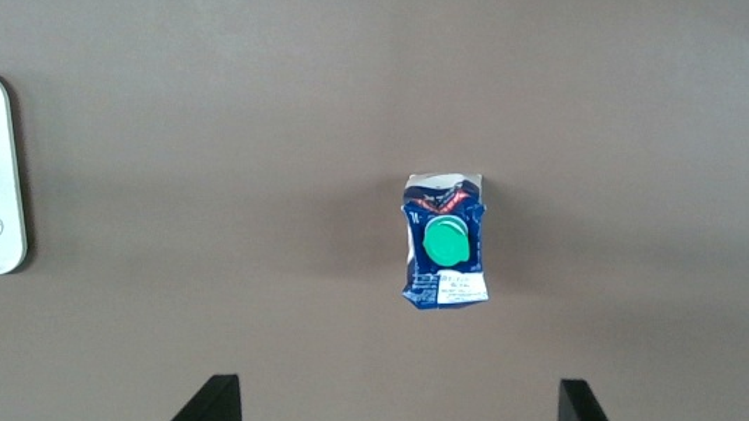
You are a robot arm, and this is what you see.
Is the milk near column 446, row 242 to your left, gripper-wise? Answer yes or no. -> No.
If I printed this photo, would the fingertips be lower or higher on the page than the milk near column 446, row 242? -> Lower.
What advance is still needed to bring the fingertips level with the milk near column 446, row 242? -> 232 millimetres.
